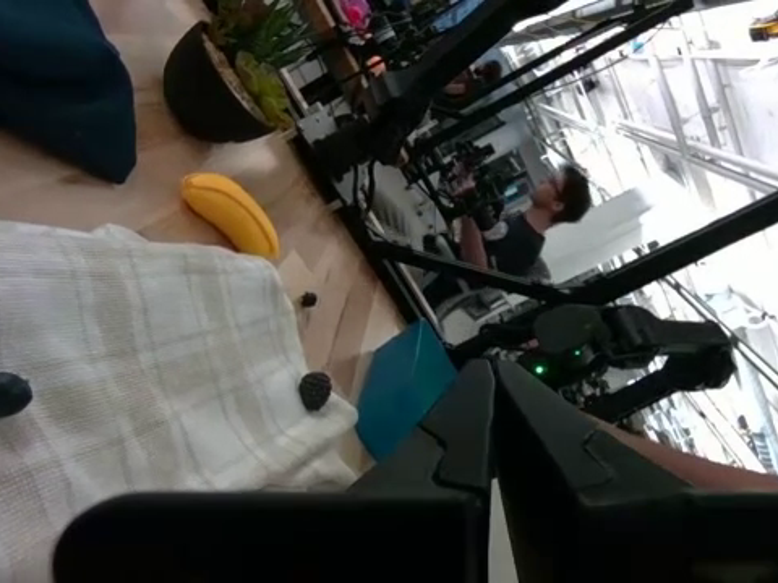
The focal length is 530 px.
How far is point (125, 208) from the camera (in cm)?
33.0
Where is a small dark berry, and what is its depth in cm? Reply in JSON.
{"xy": [0, 395], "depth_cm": 16.9}
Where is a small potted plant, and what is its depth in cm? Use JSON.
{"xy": [227, 99], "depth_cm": 43.3}
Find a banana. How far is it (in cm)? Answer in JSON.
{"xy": [219, 201], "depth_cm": 40.0}
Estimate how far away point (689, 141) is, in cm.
401.4
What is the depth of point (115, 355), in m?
0.232
